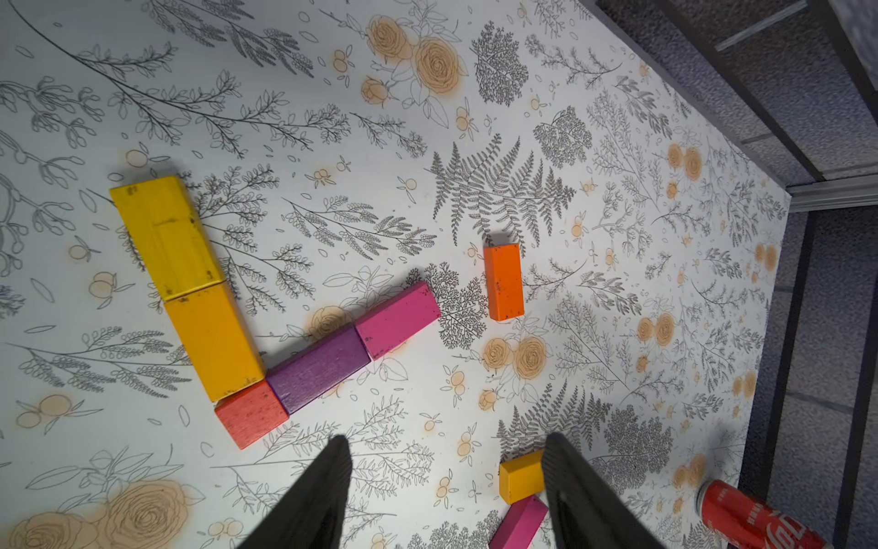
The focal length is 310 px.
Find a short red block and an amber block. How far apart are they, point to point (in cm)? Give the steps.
Short red block: at (251, 414), depth ≈ 18.9 cm
Amber block: at (214, 342), depth ≈ 17.9 cm
Difference in the image plane ≈ 4.6 cm
Depth difference = 18.9 − 17.9 = 1.0 cm
Straight-line distance = √(difference in the image plane² + depth difference²) = √(4.6² + 1.0²) = 4.7 cm
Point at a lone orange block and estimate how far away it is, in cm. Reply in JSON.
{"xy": [504, 282], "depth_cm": 26.4}
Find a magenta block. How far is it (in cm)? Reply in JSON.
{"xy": [396, 318], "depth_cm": 22.5}
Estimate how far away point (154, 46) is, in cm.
17.1
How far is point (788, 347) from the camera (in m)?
0.55
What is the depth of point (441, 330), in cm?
25.7
